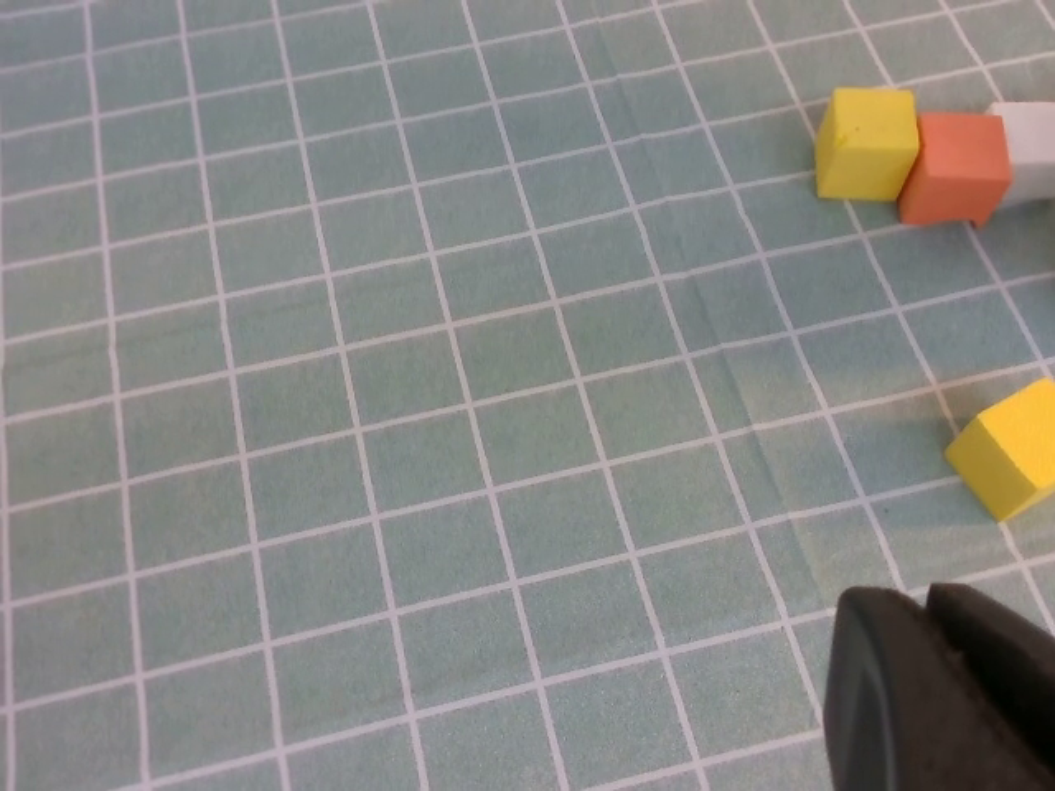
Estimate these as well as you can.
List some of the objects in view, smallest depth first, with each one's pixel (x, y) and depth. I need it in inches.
1. yellow cube: [1006, 455]; 14.6 in
2. red cube: [961, 170]; 16.9 in
3. yellow cube: [867, 144]; 17.2 in

